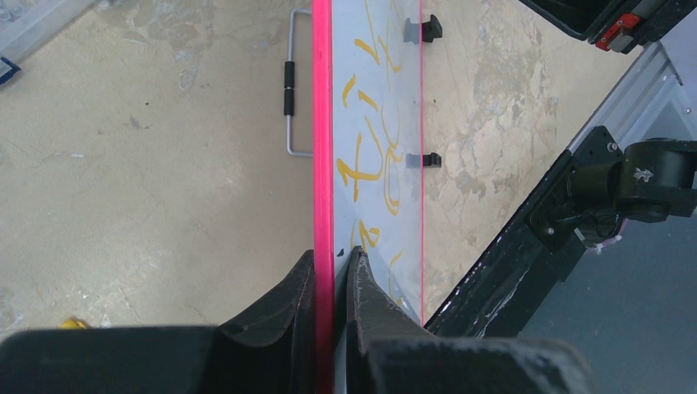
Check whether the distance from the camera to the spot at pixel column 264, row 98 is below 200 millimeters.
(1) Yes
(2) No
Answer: 2
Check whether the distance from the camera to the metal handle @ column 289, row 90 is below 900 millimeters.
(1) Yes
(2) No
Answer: 1
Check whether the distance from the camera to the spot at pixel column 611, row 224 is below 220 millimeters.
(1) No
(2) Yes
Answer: 1
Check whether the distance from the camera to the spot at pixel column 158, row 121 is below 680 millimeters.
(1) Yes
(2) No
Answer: 1
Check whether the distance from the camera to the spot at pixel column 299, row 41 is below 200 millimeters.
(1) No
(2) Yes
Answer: 1
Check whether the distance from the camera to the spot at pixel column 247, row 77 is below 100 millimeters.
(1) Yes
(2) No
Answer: 2
